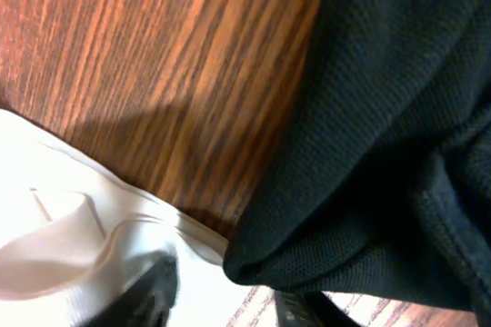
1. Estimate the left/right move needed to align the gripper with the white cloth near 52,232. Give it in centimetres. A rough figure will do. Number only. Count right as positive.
-6
